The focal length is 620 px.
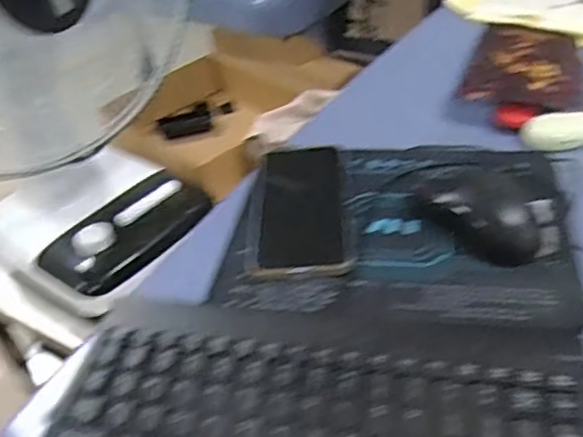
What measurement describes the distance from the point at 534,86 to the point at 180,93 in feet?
2.447

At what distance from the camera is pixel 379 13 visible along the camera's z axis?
7.430 ft

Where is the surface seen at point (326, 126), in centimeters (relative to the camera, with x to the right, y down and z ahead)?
(4.0, -10.6, 71.3)

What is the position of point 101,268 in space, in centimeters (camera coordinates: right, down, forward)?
(-25.5, 6.8, 83.7)

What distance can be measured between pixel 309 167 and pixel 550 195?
0.642 ft

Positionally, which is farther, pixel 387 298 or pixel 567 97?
pixel 567 97

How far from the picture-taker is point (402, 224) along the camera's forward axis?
19.02 inches

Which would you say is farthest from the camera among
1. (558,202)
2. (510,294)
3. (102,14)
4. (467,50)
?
(102,14)

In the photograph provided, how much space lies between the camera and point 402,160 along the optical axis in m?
0.551

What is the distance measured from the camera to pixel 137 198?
0.910 metres

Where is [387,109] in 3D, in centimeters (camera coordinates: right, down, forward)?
(10.6, -12.2, 69.0)

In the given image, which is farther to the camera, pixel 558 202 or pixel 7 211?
pixel 7 211

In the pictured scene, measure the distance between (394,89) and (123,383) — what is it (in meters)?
0.472

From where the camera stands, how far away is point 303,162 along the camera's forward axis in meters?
0.547

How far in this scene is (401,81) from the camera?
71.2 centimetres

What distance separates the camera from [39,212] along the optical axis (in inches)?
36.52

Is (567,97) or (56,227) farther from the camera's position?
(56,227)

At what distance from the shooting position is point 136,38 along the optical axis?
3.084 ft

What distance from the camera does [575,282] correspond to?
421 millimetres

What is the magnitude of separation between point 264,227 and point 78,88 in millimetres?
544

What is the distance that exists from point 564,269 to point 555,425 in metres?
0.145

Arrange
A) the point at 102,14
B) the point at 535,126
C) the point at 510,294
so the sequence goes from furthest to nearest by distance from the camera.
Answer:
the point at 102,14, the point at 535,126, the point at 510,294

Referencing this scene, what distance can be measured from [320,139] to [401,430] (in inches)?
16.81
